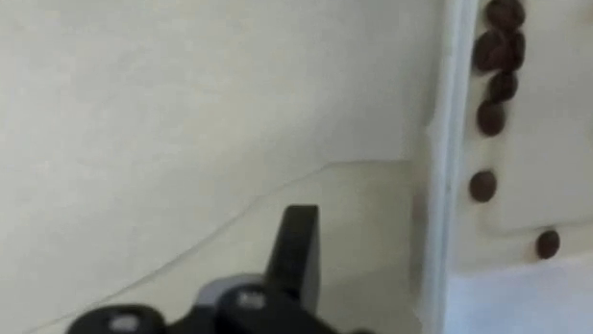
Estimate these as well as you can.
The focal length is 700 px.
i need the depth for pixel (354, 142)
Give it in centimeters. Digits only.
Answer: 21.7
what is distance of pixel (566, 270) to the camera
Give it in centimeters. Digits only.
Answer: 23.4
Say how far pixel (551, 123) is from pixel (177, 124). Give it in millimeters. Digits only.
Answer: 111
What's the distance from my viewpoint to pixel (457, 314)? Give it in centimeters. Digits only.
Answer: 21.9
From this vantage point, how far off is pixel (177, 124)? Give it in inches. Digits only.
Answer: 8.2
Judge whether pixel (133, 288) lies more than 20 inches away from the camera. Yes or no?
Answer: No.
